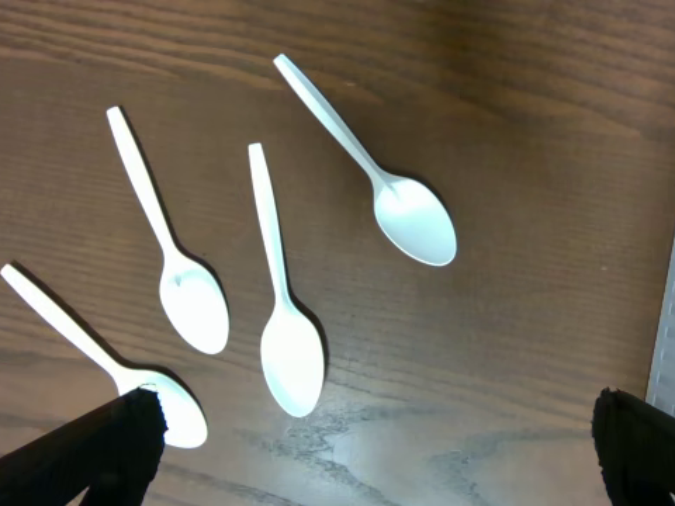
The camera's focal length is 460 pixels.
how far away is the point at (484, 398) from the camera in this shot
(in m) Answer in JSON. -> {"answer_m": 0.271}
i need the depth for the point at (165, 144)
(in m) Answer in JSON. -> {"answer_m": 0.299}
Tell me the distance from the viewpoint to the point at (561, 211). (in m) Answer in JSON. -> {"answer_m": 0.269}
What distance separates the point at (165, 144) from the point at (139, 262), in m? Answer in JSON. -> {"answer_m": 0.077}
Report the depth value at the point at (513, 325). (in m) Answer in JSON. -> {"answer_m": 0.270}
What distance separates the point at (287, 120) from the camera, in m? Answer in JSON. -> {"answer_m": 0.290}
Is the point at (139, 262) less than 0.6m from the camera? Answer in JSON. -> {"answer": true}
